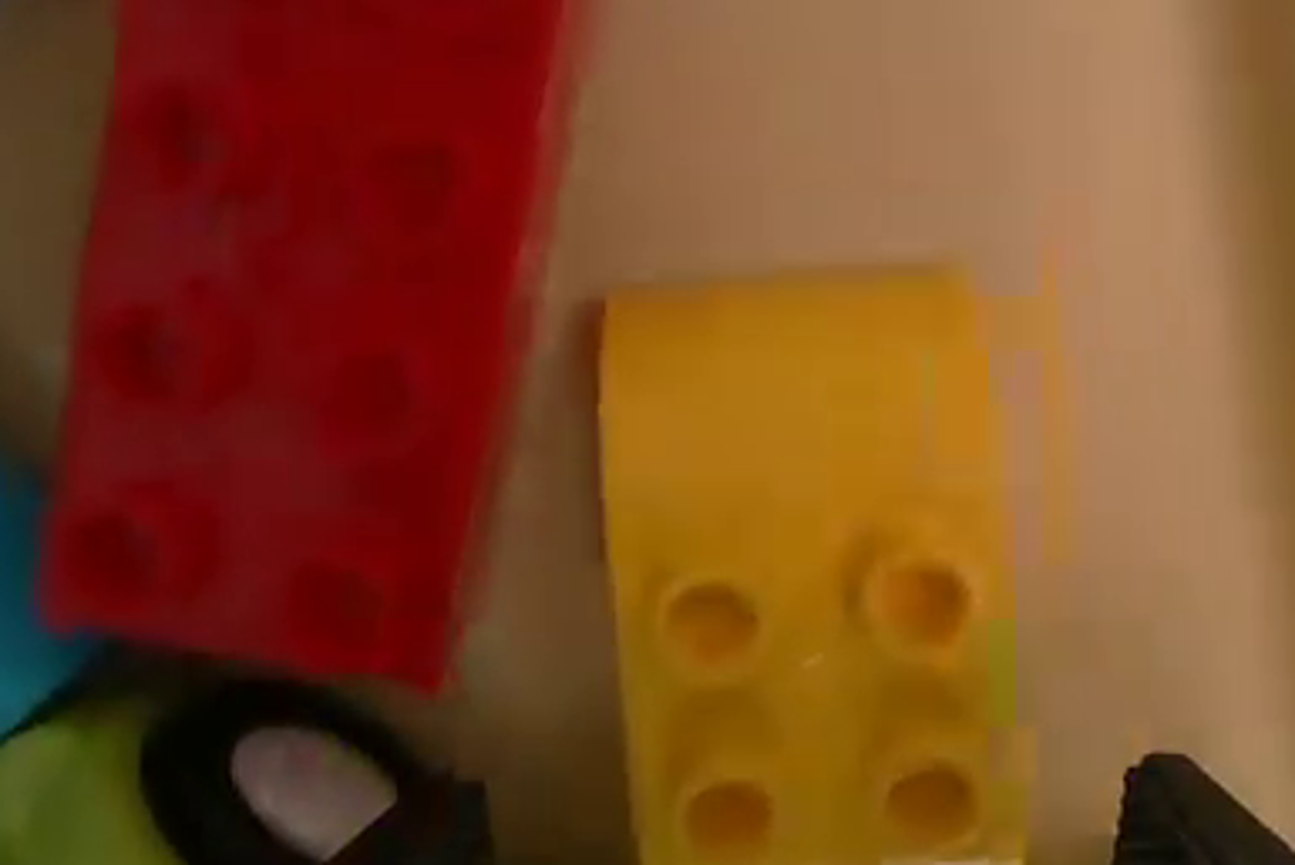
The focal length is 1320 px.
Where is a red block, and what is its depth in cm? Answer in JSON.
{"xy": [304, 233], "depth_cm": 9.9}
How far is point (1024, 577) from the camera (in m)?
0.128
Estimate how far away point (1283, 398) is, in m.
0.126
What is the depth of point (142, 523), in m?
0.101
